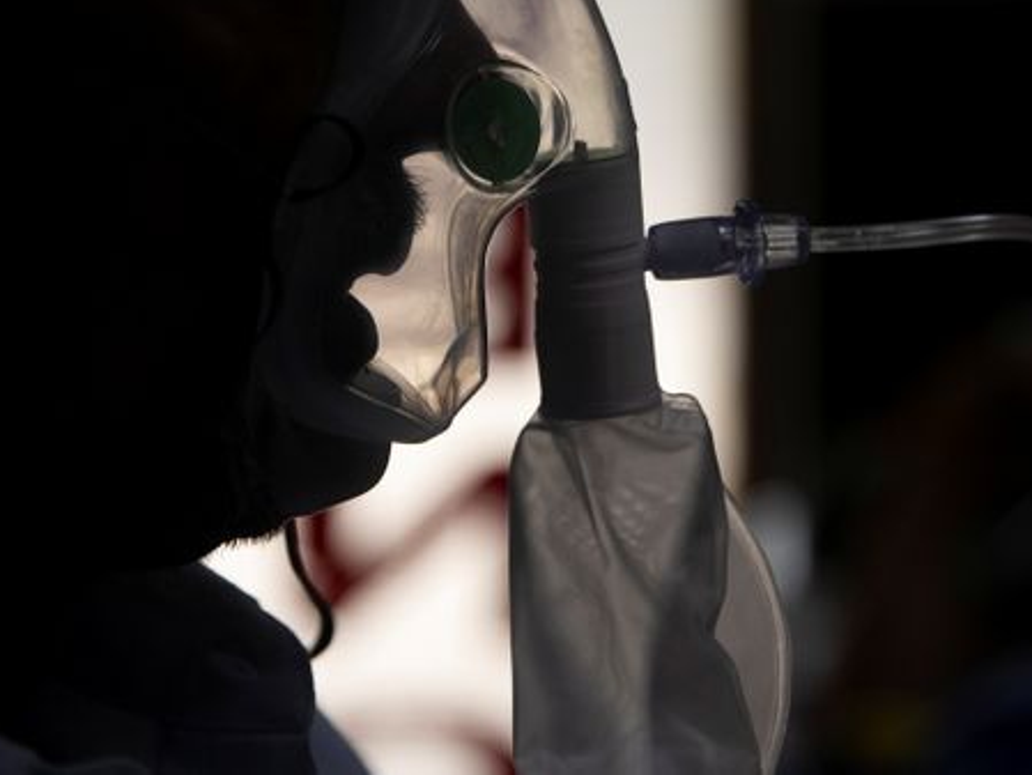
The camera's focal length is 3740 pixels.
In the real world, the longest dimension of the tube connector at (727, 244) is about 1.4 in.
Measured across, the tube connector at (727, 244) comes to 0.5 in.
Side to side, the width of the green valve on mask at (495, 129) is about 0.9 in.
